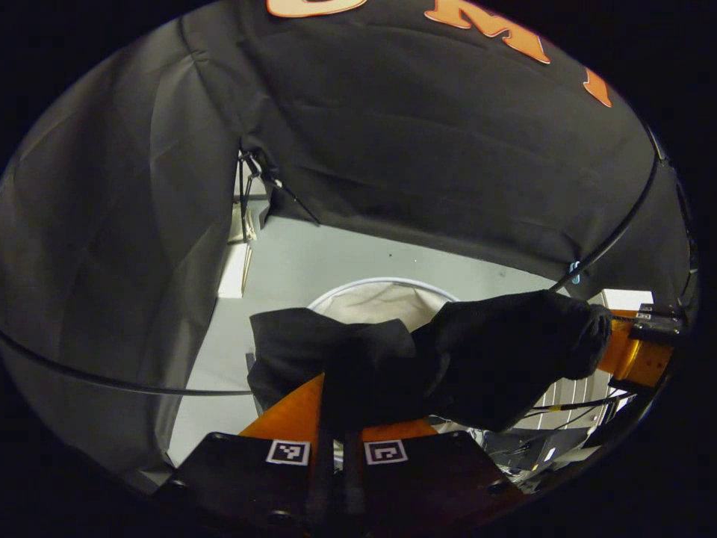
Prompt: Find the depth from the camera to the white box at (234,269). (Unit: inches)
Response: 35.8

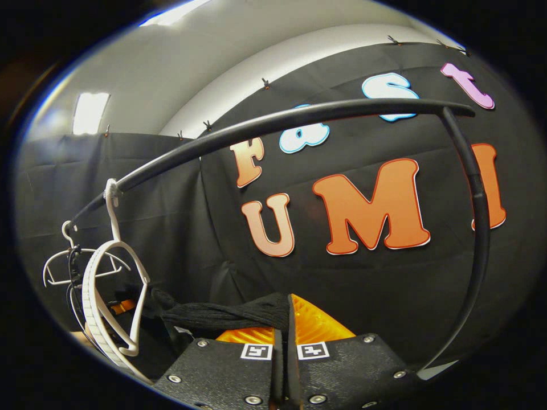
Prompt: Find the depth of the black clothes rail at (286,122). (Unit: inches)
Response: 5.2

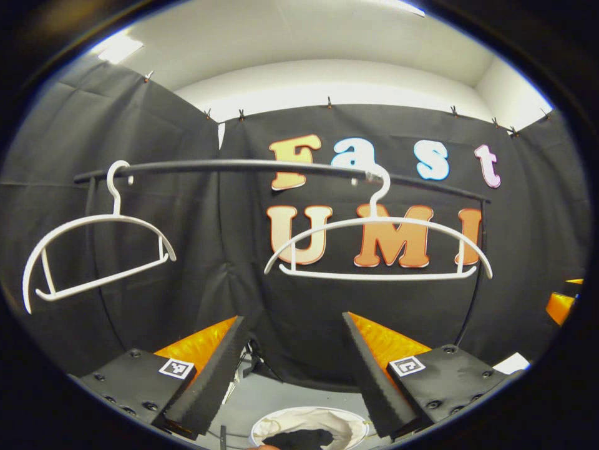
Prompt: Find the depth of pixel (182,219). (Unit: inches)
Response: 34.7

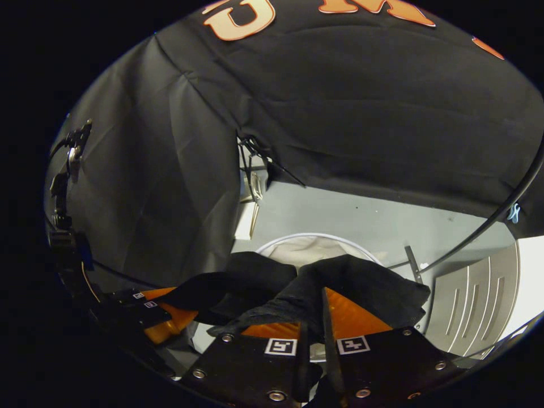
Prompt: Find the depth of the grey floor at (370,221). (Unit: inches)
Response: 31.9

